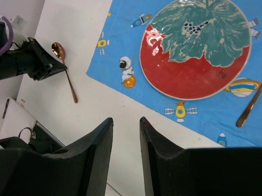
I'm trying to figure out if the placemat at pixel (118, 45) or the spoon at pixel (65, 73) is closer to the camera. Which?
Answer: The nearer one is the placemat.
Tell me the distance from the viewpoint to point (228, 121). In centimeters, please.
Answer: About 31.3 centimeters from the camera.
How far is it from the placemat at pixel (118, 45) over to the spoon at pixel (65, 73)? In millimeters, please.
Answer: About 211 millimeters, straight-line.
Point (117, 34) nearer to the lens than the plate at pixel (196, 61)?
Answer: no
